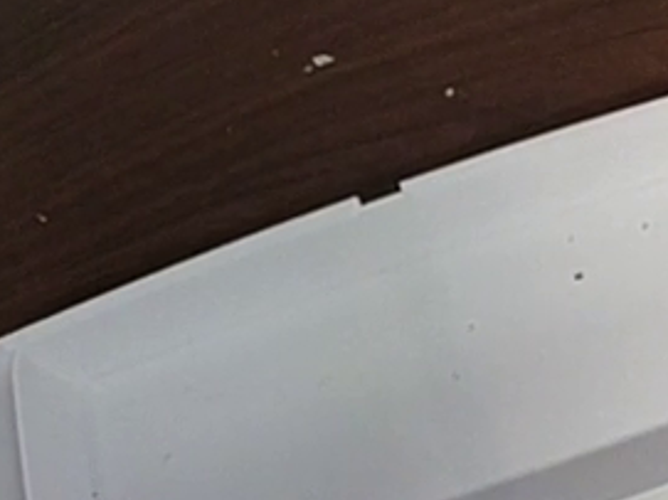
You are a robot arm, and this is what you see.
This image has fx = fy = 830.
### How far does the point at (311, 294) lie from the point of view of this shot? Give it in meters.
About 0.267 m from the camera.

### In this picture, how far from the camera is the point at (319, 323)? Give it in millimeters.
263 mm or so.

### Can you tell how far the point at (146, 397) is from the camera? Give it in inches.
I'd say 10.6 in.

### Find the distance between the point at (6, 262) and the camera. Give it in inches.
Its depth is about 12.7 in.

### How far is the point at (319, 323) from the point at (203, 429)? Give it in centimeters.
roughly 5.0 cm

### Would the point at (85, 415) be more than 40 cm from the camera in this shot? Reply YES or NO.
NO

